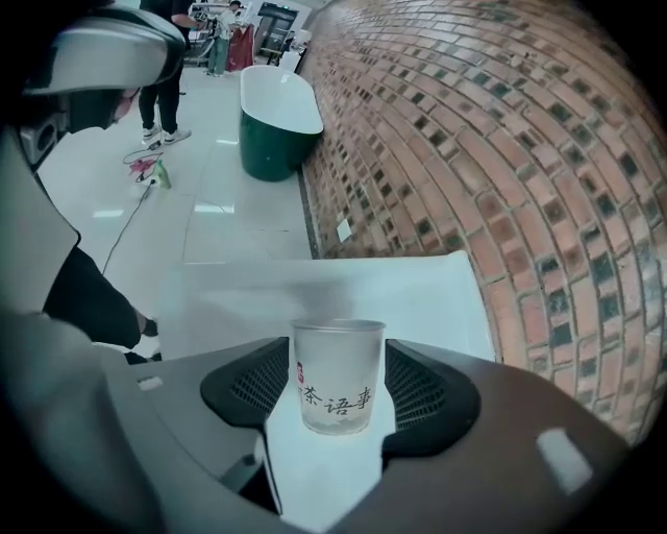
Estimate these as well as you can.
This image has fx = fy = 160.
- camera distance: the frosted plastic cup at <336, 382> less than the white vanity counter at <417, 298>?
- Yep
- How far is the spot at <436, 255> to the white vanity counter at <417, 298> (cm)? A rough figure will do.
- 23cm
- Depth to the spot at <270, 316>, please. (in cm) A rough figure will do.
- 12cm.
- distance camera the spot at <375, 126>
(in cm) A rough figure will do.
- Roughly 53cm from the viewpoint.
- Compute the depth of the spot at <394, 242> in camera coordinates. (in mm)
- Roughly 513mm.
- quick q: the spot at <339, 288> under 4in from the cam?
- Nope
